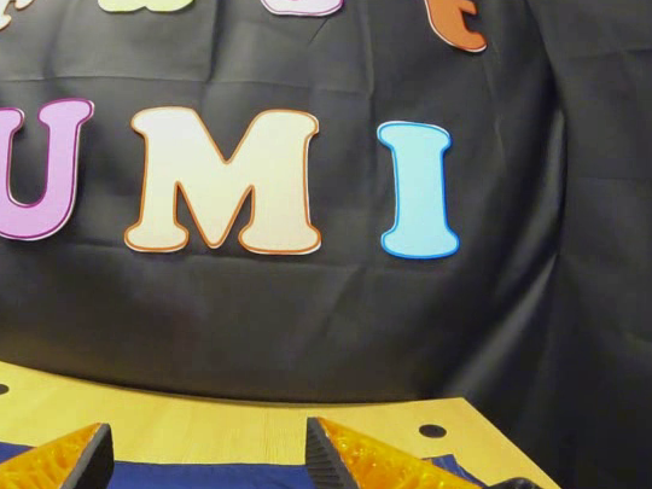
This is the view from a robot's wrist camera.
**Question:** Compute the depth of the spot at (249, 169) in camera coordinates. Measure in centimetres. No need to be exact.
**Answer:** 70 centimetres or so.

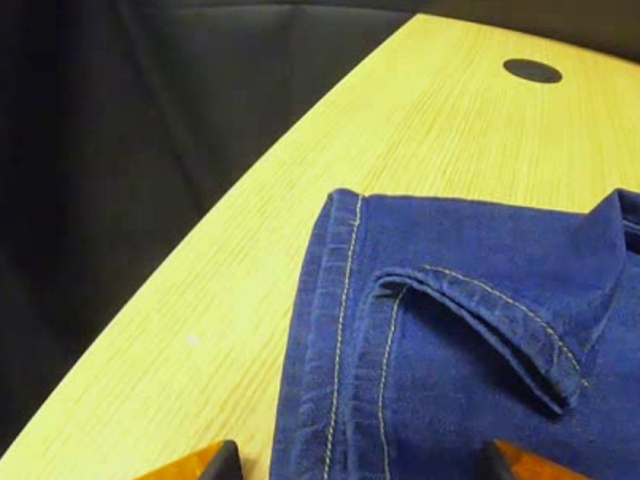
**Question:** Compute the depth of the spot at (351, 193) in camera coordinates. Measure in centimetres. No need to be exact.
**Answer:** 24 centimetres or so.

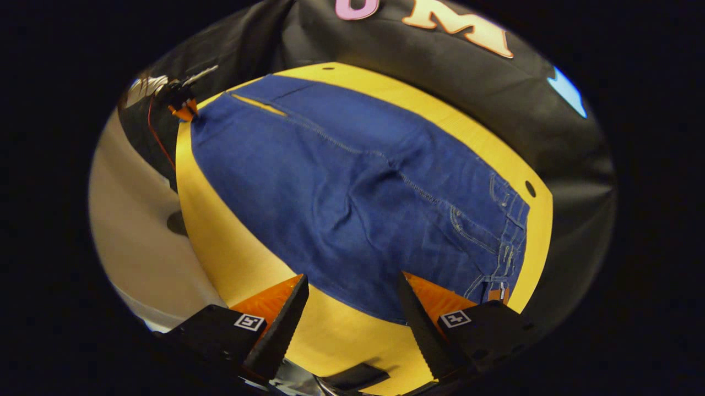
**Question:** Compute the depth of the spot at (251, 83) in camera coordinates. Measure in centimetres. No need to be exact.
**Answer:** 41 centimetres or so.

